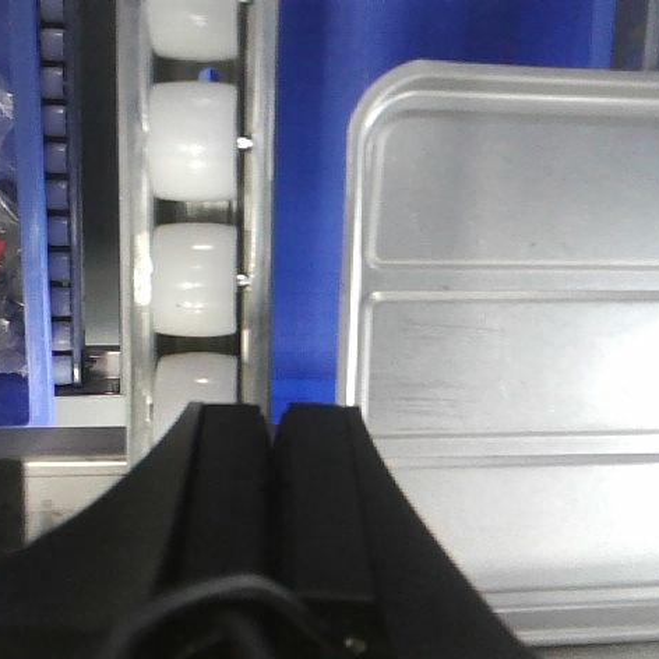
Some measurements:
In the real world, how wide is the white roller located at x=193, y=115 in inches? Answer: 0.9 inches
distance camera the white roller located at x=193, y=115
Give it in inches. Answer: 6.9 inches
